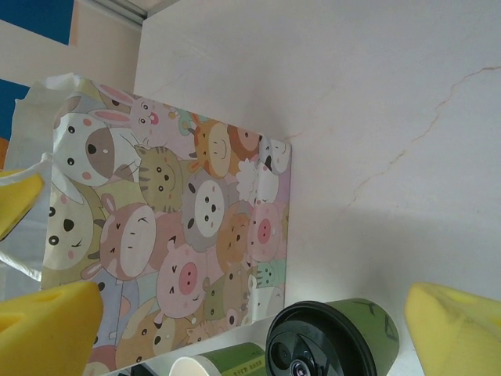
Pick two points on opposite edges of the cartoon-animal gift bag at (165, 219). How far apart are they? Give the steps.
True size ≈ 20.3 cm
Edge pixels: (159, 104), (173, 349)
Apparent size = √((173 - 159)² + (349 - 104)²) = 245 px
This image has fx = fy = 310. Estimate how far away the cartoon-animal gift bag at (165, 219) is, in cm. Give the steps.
Distance = focal length × true size / apparent size = 310 × 20.3 / 245 = 25.7 cm
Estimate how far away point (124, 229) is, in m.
0.22
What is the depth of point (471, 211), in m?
0.26
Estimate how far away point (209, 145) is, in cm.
28.0
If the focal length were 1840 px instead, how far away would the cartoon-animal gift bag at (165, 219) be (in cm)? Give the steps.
Distance = focal length × true size / apparent size = 1840 × 20.3 / 245 = 152.5 cm
